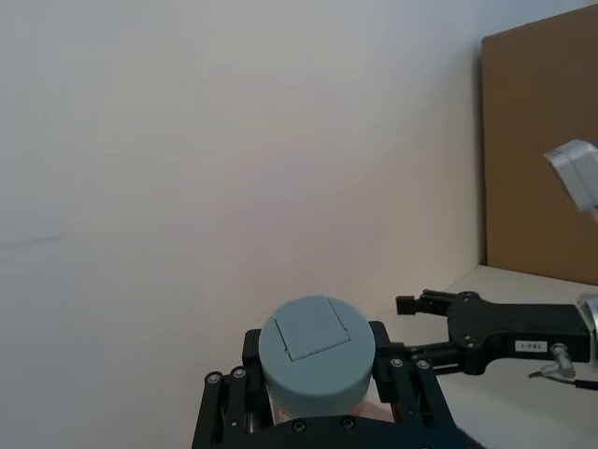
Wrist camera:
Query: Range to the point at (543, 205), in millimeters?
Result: Maybe 792 millimeters.
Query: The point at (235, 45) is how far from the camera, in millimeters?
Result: 444 millimeters or so.
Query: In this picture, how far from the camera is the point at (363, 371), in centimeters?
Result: The point at (363, 371) sits about 14.9 centimeters away.
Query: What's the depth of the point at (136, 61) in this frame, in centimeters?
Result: The depth is 37.4 centimeters.
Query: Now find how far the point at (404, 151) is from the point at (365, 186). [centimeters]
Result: I get 12.7 centimeters.
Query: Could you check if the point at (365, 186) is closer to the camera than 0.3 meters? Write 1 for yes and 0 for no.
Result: 0
